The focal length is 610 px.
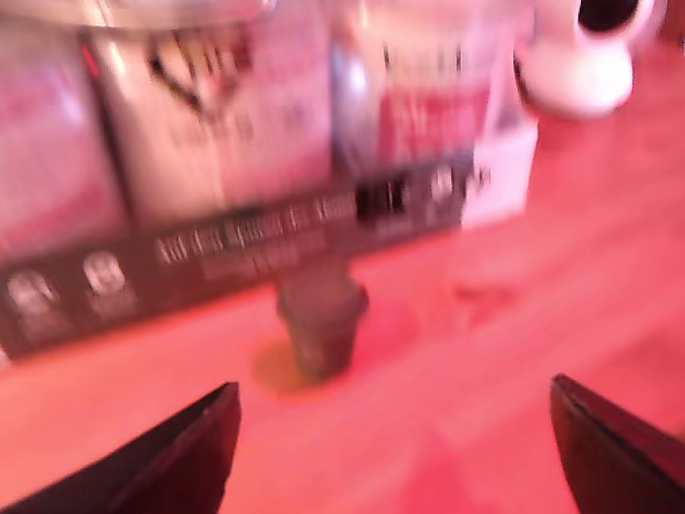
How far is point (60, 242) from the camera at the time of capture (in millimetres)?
236

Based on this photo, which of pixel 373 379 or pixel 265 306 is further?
pixel 265 306

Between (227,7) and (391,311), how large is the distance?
0.144 m

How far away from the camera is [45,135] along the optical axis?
0.219 metres

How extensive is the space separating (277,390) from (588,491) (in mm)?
157

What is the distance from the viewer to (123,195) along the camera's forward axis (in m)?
0.267

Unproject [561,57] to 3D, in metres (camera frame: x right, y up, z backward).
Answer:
(0.158, 0.144, -0.437)

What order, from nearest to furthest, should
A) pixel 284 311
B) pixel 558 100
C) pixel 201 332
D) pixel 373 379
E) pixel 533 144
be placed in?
pixel 284 311 → pixel 373 379 → pixel 201 332 → pixel 533 144 → pixel 558 100

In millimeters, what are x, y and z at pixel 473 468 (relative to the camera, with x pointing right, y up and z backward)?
(47, -76, -216)

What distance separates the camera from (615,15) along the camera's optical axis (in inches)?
16.43

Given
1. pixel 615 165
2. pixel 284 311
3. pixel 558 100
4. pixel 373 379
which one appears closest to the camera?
pixel 284 311

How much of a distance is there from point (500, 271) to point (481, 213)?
4.0 centimetres

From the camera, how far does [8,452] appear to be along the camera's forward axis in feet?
0.733

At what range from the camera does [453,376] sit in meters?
0.250

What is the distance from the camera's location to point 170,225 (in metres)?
0.249

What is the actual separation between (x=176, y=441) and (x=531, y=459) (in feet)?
0.517

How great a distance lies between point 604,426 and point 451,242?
0.752ft

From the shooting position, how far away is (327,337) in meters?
0.222

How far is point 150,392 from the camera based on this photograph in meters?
0.245

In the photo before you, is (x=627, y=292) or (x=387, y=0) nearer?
(x=387, y=0)

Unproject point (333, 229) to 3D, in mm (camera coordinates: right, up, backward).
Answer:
(-4, 13, -288)

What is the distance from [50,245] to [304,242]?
10.5 cm

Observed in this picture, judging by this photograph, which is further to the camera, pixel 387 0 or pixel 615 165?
pixel 615 165
